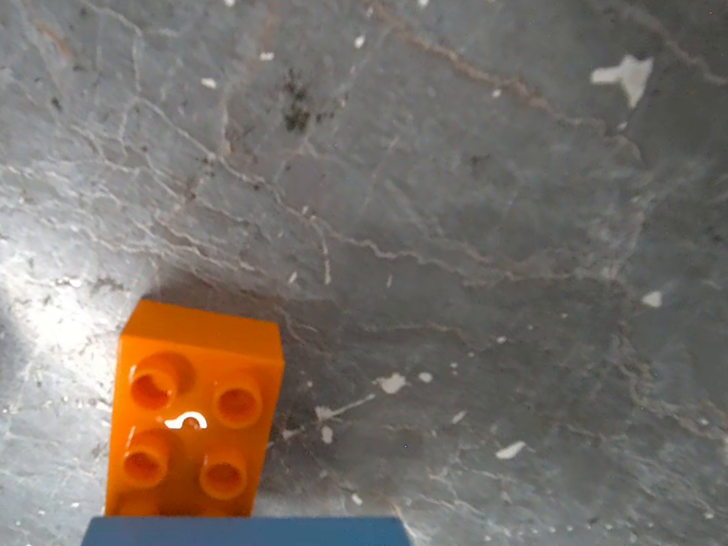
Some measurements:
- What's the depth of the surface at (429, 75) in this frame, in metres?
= 0.098
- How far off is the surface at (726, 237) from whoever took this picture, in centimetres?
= 12.2
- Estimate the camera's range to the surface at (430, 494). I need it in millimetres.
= 127
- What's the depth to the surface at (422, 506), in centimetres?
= 12.8
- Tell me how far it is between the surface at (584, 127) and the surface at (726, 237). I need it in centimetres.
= 4.1
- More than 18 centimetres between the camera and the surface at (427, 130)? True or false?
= False.
